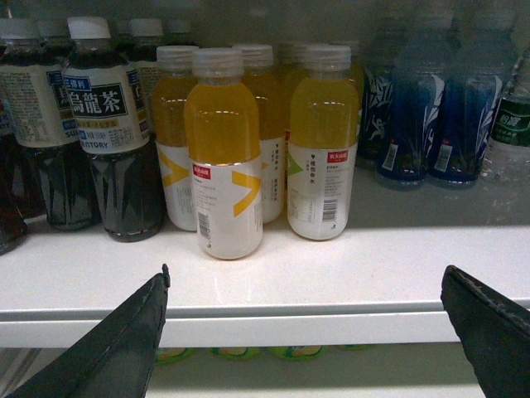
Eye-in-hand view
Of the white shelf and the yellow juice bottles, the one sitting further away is the white shelf.
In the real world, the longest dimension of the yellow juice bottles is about 0.183 m.
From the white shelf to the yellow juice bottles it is 0.186 m.
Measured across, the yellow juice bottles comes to 0.061 m.
